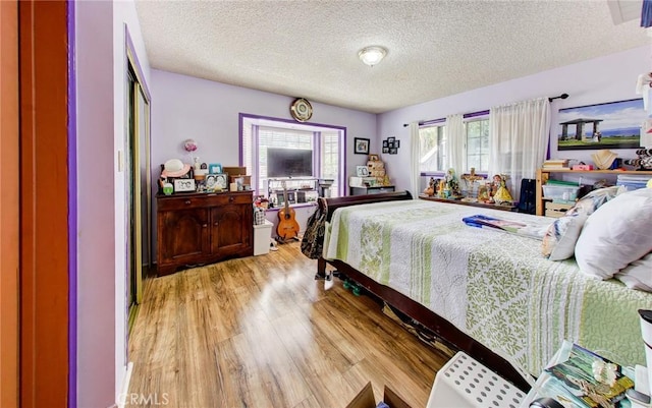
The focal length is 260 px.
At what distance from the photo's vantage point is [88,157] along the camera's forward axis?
3.48 feet

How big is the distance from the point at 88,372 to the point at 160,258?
6.29 ft

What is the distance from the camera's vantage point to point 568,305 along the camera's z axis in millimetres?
1006

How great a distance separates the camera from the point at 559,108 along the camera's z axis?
304 centimetres

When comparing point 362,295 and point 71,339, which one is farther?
point 362,295

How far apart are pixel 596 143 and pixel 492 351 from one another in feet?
9.54

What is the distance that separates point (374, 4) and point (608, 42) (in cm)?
229

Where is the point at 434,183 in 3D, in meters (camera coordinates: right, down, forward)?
(1.78, -0.33, 4.32)

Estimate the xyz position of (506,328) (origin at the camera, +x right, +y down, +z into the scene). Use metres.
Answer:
(0.82, 0.57, 1.19)

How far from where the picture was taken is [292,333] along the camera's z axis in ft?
6.10

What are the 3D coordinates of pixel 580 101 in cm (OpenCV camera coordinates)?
(279, -113, 288)

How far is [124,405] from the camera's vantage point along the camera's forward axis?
1.27 meters

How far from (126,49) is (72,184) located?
115 cm

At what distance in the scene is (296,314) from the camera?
2088 mm

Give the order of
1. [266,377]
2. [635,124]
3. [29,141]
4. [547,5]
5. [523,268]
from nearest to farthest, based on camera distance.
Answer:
[29,141] → [523,268] → [266,377] → [547,5] → [635,124]

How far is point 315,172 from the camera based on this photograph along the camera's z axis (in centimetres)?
517

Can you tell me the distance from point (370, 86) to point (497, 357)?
338 cm

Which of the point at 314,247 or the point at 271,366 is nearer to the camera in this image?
the point at 271,366

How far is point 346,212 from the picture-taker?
2.36 meters

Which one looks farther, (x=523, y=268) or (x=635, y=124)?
(x=635, y=124)

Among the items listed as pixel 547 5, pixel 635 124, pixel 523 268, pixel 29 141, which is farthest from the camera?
pixel 635 124

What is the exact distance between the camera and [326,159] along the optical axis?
5.20 meters

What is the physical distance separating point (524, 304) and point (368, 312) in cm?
120
